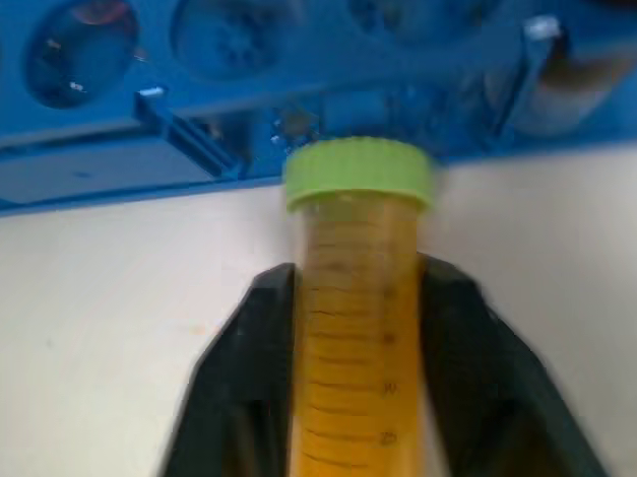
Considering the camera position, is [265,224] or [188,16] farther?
[265,224]

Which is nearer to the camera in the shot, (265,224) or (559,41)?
(559,41)

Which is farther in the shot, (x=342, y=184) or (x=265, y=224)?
(x=265, y=224)

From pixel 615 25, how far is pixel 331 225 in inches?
2.38

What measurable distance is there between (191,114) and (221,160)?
2.4cm

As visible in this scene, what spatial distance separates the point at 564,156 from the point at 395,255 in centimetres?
5.8

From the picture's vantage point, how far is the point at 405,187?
8.5cm

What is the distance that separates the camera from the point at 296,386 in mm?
84

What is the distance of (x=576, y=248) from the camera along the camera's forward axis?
0.326 feet

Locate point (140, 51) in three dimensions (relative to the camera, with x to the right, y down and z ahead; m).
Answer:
(-0.039, -0.041, 0.086)

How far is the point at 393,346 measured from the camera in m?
0.082

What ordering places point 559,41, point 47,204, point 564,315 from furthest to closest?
point 47,204 > point 564,315 > point 559,41

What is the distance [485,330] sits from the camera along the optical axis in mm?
71

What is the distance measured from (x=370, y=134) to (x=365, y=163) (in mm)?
21

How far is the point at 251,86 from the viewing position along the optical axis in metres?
0.081

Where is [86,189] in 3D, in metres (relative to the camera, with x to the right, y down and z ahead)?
(-0.069, -0.015, 0.118)

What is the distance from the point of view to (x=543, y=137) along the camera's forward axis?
0.101m

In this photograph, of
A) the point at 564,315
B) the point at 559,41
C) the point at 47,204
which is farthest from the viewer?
the point at 47,204

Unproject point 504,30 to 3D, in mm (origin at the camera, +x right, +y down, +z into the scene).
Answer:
(34, -38, 72)

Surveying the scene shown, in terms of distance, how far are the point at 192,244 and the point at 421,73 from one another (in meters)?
0.081

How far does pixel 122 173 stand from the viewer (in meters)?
0.110

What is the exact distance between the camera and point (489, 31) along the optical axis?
7.2 centimetres
